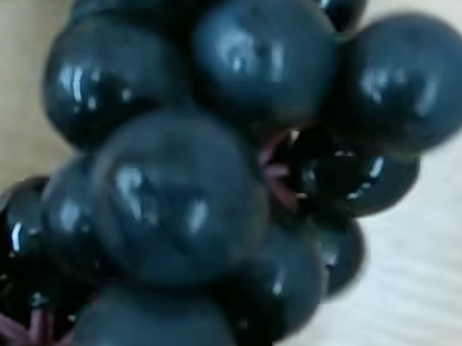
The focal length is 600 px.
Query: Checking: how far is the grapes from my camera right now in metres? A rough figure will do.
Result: 0.08 m.
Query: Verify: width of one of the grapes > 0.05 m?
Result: Nope.
